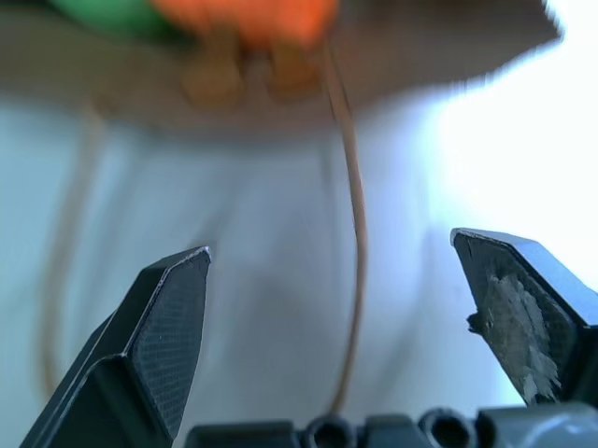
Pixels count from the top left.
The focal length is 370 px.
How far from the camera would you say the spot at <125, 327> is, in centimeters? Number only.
6.4

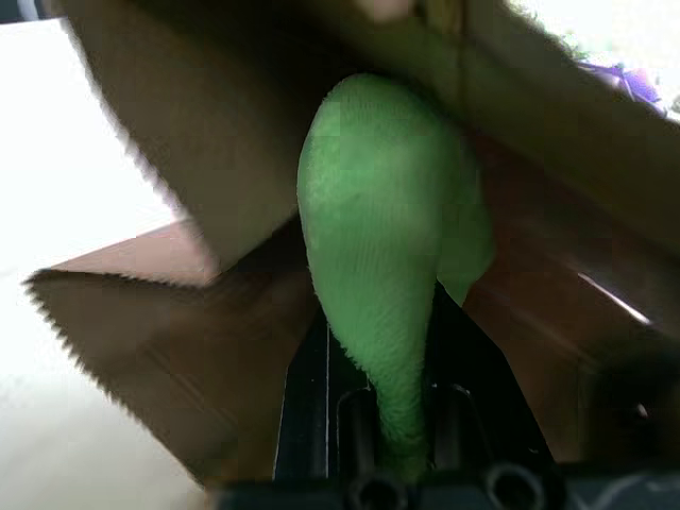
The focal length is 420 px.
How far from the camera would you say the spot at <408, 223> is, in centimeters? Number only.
6.1

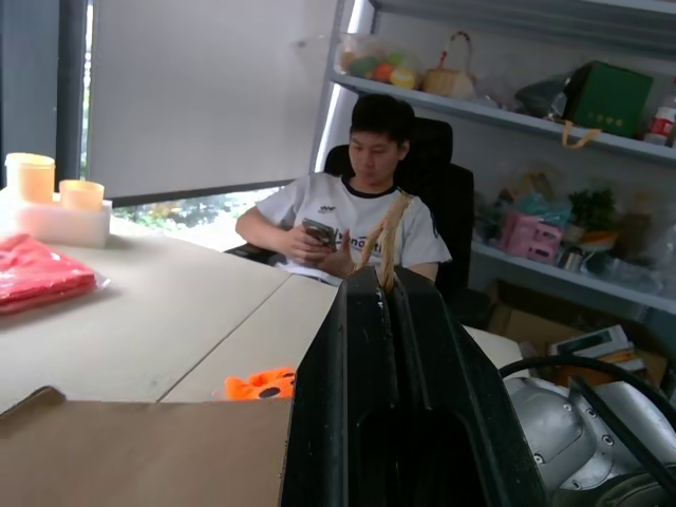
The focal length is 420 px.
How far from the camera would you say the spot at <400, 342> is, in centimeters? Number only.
7.2

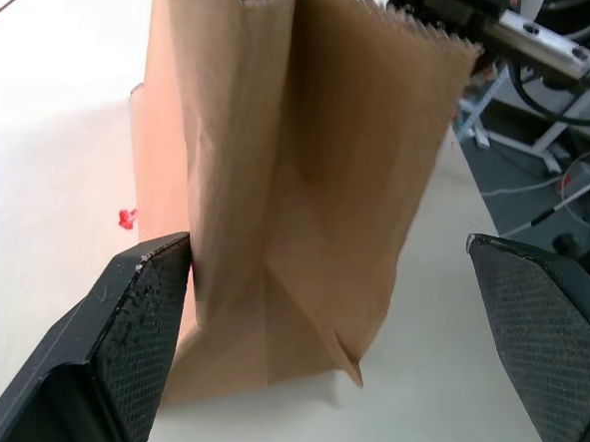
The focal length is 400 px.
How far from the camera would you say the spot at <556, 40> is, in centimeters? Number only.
14.8

